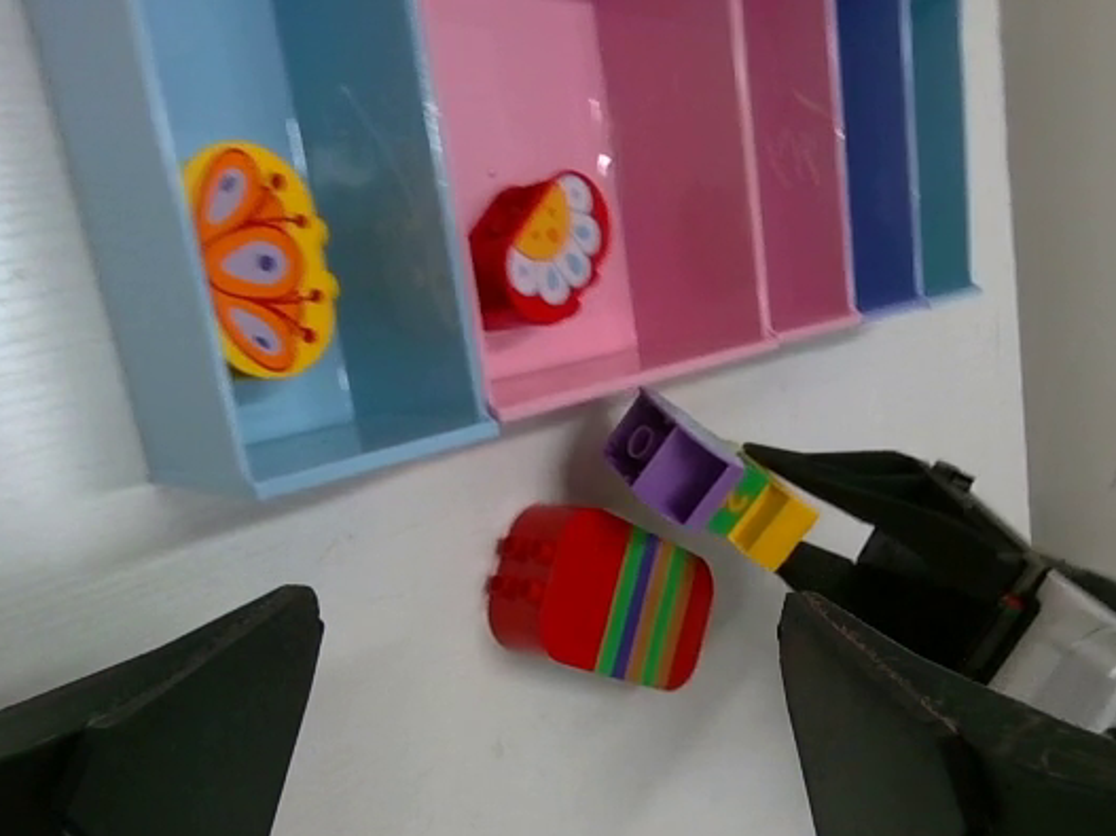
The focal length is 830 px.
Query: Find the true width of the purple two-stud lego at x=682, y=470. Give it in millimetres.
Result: 36 millimetres
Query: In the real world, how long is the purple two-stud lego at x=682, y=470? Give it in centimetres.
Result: 5.3 centimetres
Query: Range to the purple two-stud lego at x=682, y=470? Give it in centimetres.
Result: 32.9 centimetres
